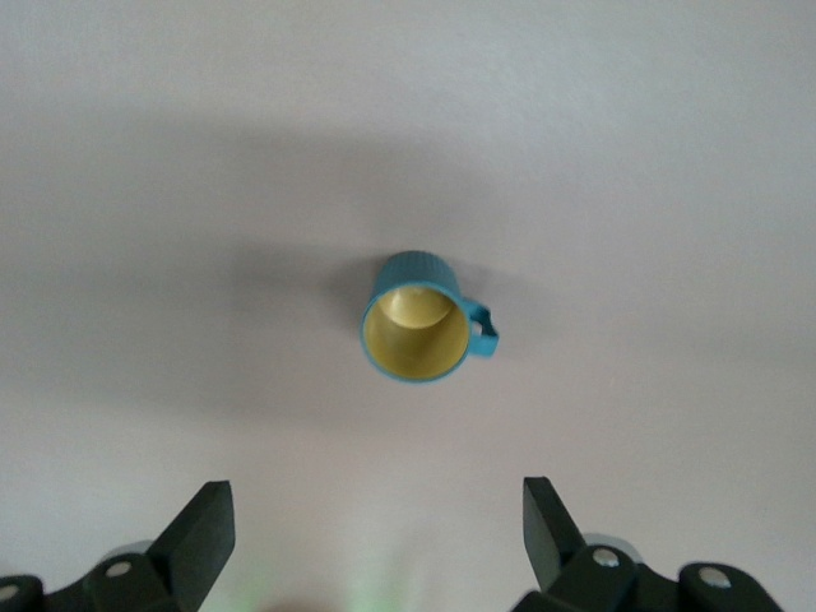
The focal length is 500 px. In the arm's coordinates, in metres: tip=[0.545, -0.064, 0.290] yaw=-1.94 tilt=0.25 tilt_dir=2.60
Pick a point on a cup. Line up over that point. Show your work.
Cup: pixel (421, 328)
Spot straight below the gripper: (406, 283)
Gap right in the picture ≈ 0.010 m
Gap up in the picture ≈ -0.065 m
Picture right, in the arm's axes = (cos(yaw), sin(yaw)) = (cos(-1.94), sin(-1.94)) = (-0.361, -0.933)
Picture up, in the arm's axes = (-sin(yaw), cos(yaw)) = (0.933, -0.361)
Move = gap right · picture right + gap up · picture up = 0.010 · (-0.361, -0.933) + (-0.065) · (0.933, -0.361) = (-0.064, 0.014) m
Target = tip + move = (0.545, -0.064) + (-0.064, 0.014) = (0.481, -0.050) m
Length of the move = √((-0.064)² + 0.014²) = 0.066 m
Lined up before moving (within 0.02 m)? 0.066 ≥ 0.02, so no
